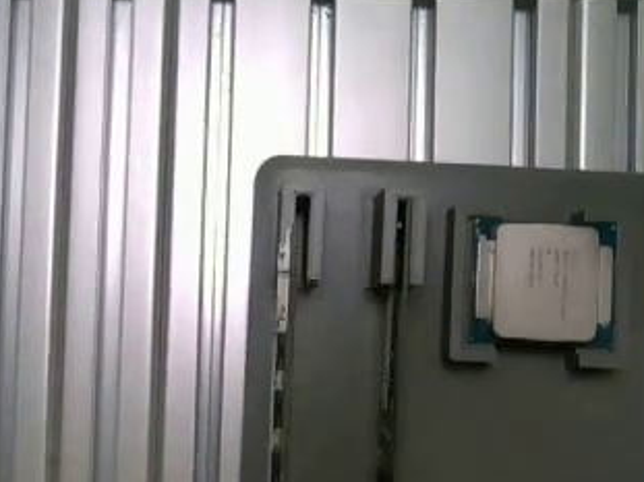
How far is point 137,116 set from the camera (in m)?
0.32

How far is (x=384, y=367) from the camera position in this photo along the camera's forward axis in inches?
12.12

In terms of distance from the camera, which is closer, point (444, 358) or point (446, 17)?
point (444, 358)

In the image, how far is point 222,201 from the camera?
1.057 feet

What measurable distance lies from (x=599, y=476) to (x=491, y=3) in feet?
0.62

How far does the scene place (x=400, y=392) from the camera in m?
0.31

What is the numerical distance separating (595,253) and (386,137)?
0.09 metres

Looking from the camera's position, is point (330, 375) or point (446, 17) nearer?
point (330, 375)

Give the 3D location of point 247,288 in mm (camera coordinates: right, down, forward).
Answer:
(-29, 19, 315)

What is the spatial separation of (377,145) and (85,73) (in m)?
0.12

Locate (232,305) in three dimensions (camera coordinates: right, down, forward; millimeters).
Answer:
(-35, 25, 314)

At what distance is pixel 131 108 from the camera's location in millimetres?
322

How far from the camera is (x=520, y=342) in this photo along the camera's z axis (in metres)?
0.32

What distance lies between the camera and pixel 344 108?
331mm

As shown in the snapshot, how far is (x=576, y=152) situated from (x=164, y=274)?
0.17 m

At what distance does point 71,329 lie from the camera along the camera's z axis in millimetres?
307

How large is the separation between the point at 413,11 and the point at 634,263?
13.1 cm

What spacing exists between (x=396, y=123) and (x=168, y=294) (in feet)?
0.37

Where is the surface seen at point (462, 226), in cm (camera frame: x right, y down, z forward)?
(5.0, -0.4, 31.0)

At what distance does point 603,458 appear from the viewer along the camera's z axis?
31.5 cm
